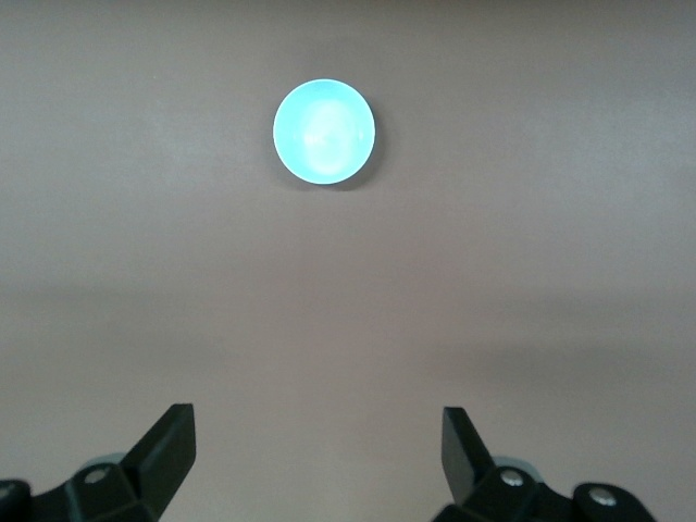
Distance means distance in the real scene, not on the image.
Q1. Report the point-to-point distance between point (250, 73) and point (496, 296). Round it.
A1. Roughly 42 cm in a straight line.

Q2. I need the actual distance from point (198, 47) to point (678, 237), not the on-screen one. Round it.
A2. I'd say 64 cm.

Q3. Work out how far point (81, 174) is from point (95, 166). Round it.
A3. approx 2 cm

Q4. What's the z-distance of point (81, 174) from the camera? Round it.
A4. 55 cm or so.

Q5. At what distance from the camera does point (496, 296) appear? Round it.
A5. 54 cm, roughly.

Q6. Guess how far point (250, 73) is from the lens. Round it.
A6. It's roughly 52 cm from the lens.

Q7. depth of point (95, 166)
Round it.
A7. It's 55 cm away.

